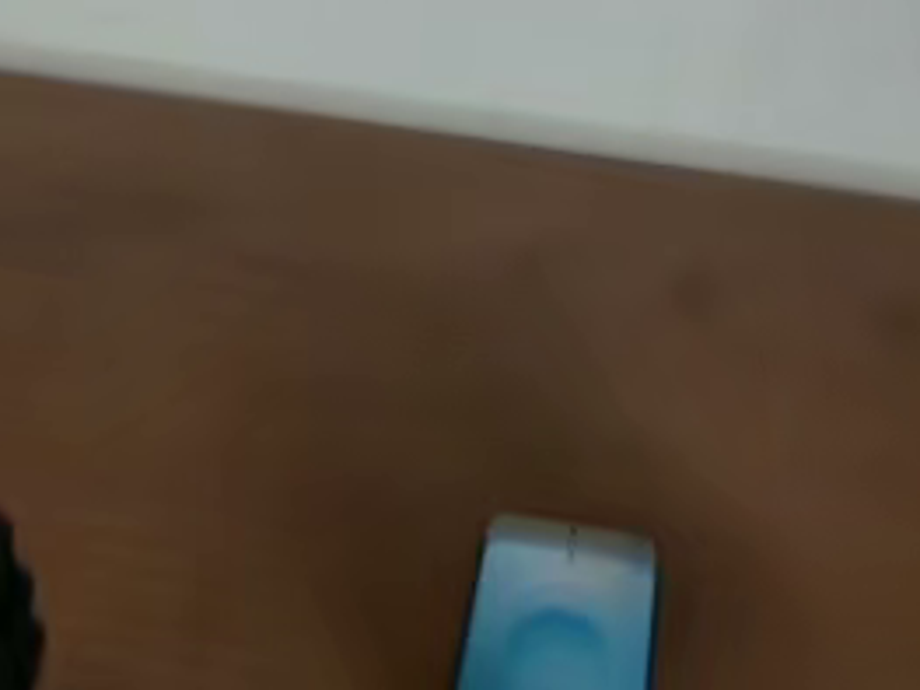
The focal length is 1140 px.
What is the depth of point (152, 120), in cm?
66.0
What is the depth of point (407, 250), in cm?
60.3
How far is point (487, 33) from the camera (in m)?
0.628
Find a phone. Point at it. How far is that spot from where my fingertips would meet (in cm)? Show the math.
Where the fingertips would meet: at (530, 606), depth ≈ 9.5 cm
Phone: at (557, 646), depth ≈ 44.5 cm
Ahead = object depth - fingertip depth = 44.5 - 9.5 = 35.0 cm
Right of the fingertips ≈ 0.7 cm
Down from the fingertips ≈ 14.0 cm
Straight-line distance = √(ahead² + right² + down²) = √(35.0² + 0.7² + 14.0²) = 37.7 cm
